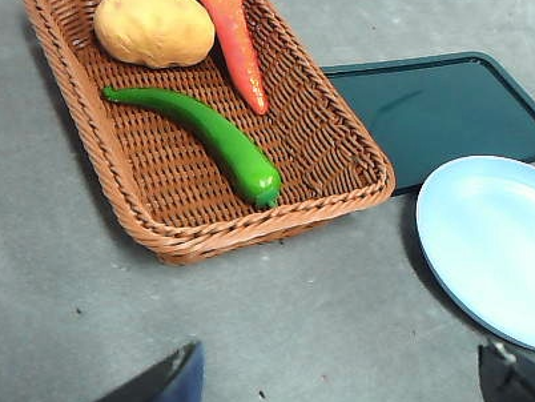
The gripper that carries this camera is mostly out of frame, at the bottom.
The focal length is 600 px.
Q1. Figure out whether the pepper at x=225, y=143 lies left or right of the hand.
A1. left

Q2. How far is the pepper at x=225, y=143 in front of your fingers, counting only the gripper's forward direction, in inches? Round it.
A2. 13

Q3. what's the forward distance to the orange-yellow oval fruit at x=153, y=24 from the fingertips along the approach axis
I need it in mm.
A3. 394

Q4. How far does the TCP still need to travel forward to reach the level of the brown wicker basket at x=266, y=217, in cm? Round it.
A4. 25

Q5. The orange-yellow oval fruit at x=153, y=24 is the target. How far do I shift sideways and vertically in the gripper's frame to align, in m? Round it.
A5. left 0.15, then up 0.06

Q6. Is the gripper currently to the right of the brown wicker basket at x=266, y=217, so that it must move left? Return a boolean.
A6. true

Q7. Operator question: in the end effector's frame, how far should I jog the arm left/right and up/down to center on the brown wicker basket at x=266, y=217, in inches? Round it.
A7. left 2, then down 2

